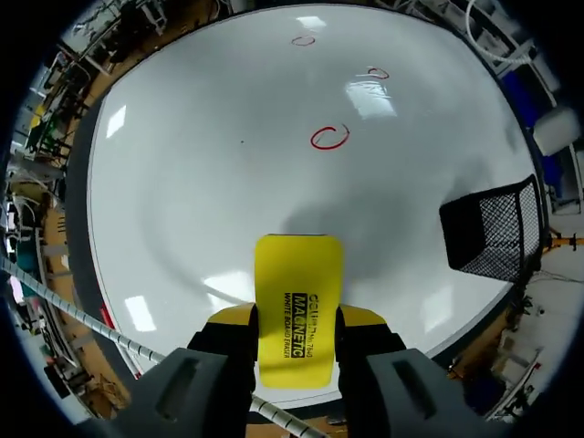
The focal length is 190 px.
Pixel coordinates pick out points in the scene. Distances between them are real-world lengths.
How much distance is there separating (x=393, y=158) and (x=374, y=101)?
0.220 ft

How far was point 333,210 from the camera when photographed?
0.157 m

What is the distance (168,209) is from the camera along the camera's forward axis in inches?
6.27

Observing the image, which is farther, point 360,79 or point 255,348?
point 360,79

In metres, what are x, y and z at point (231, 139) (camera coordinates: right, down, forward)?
(-0.061, -0.079, 0.161)

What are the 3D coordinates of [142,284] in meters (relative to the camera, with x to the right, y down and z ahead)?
(-0.173, 0.068, 0.157)

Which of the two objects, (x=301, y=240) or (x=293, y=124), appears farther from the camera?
(x=293, y=124)

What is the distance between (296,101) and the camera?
0.162m

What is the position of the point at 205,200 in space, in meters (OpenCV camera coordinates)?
(-0.082, -0.021, 0.159)

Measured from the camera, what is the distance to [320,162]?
15.9 cm

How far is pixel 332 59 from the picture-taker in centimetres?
16.4

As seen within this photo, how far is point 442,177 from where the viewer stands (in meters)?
0.157

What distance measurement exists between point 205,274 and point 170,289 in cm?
5.1

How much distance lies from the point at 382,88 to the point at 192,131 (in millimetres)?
213

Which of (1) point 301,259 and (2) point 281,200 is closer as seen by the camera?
(1) point 301,259

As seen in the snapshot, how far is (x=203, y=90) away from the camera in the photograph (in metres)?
0.164

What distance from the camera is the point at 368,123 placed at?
0.525 ft

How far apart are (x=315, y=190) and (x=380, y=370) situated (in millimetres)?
137

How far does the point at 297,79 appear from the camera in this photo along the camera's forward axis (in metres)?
0.163

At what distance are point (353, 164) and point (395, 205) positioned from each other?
2.08 inches

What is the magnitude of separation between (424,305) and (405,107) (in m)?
0.214
